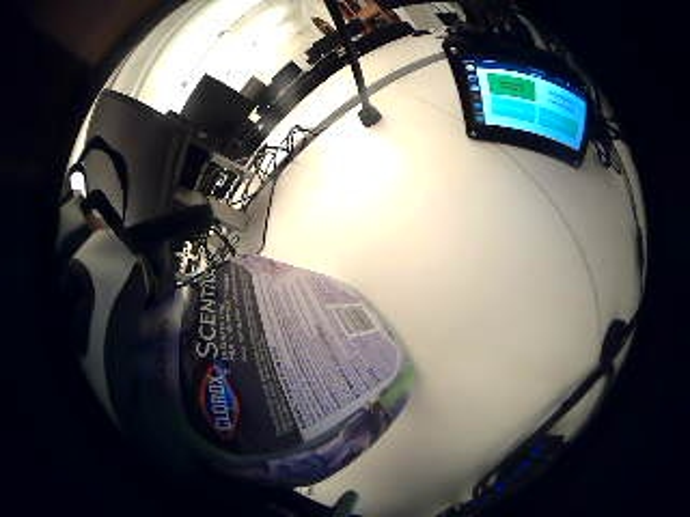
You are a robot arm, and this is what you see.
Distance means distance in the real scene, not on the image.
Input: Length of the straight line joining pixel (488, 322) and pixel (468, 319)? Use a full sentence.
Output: Pixel (468, 319) lies at a distance from pixel (488, 322) of about 1.5 cm.
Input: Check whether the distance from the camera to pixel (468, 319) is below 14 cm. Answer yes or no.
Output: Yes
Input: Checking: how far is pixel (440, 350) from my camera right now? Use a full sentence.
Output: The distance between the lens and pixel (440, 350) is 10.1 cm.
